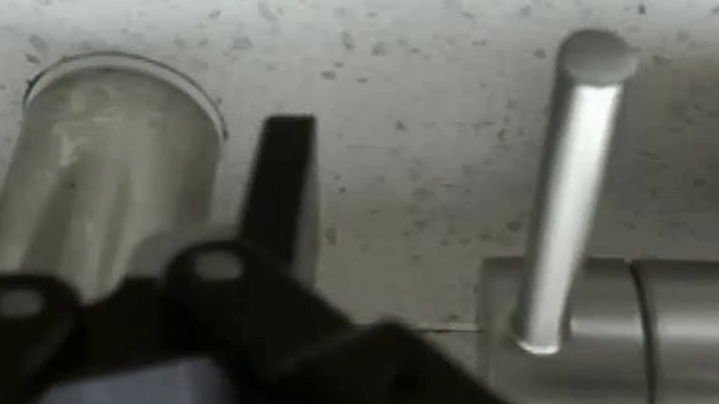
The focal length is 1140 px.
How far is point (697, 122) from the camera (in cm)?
25.2
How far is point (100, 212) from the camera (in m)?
0.22
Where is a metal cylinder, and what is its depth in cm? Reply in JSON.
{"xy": [114, 164], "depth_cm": 23.0}
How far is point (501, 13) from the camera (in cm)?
23.4
